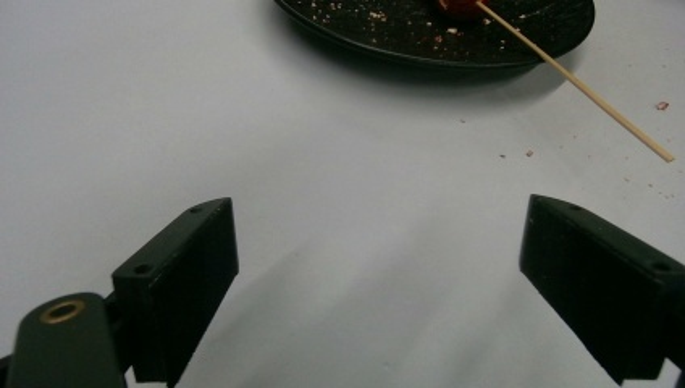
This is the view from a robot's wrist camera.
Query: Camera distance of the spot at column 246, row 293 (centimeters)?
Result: 11.8 cm
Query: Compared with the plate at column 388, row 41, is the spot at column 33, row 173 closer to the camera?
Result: Yes
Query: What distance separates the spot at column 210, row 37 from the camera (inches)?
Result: 8.0 in
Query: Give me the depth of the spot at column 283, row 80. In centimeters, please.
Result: 18.5 cm
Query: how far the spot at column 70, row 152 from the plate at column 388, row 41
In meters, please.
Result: 0.158 m
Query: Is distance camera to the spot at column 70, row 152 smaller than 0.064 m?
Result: No
